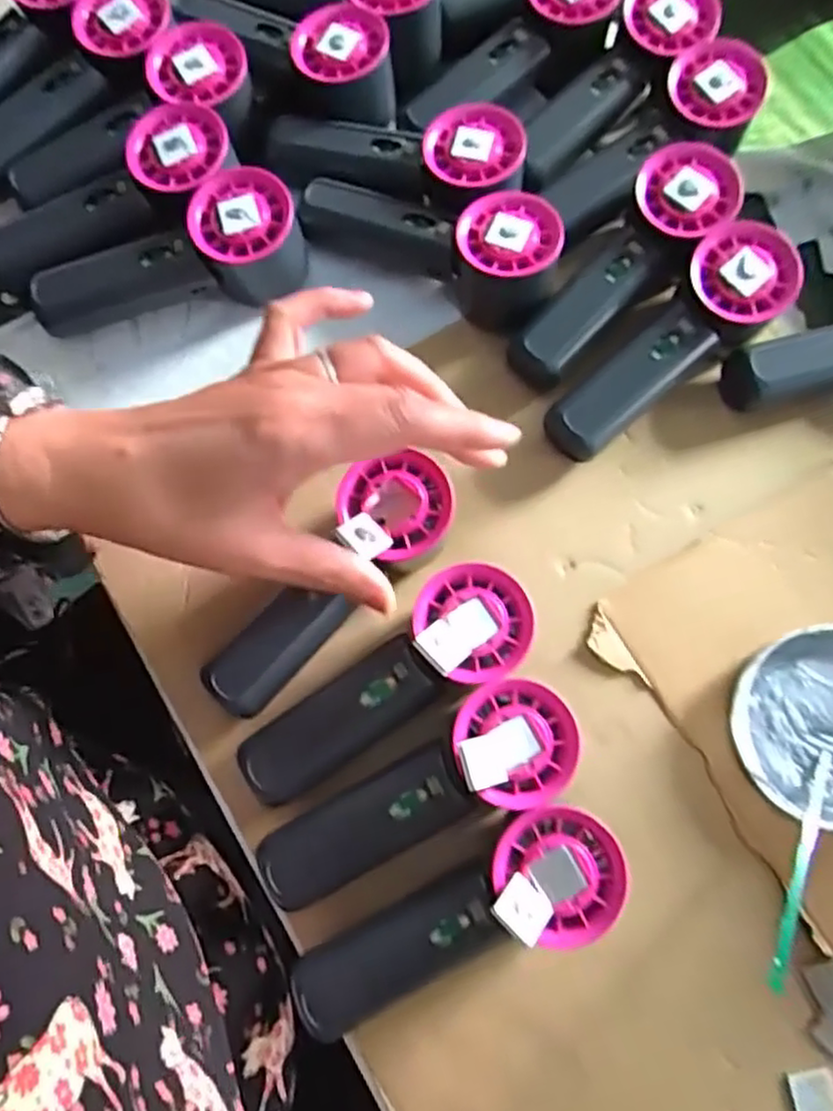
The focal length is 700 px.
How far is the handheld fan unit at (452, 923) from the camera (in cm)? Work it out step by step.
Edges: (291, 979), (624, 854)
True size ≈ 15.6 cm
Apparent size = √((624 − 291)² + (979 − 854)²) = 356 px
Depth = focal length × true size / apparent size = 700 × 15.6 / 356 = 30.7 cm
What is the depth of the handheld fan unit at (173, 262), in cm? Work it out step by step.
Edges: (31, 283), (305, 240)
True size ≈ 15.9 cm
Apparent size = √((305 − 31)² + (283 − 240)²) = 277 px
Depth = focal length × true size / apparent size = 700 × 15.9 / 277 = 40.2 cm
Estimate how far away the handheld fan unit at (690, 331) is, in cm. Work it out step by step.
Edges: (551, 444), (786, 239)
True size ≈ 17.5 cm
Apparent size = √((786 − 551)² + (444 − 239)²) = 312 px
Depth = focal length × true size / apparent size = 700 × 17.5 / 312 = 39.3 cm
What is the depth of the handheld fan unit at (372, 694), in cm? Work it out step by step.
Edges: (238, 766), (527, 595)
True size ≈ 16.0 cm
Apparent size = √((527 − 238)² + (766 − 595)²) = 336 px
Depth = focal length × true size / apparent size = 700 × 16.0 / 336 = 33.3 cm
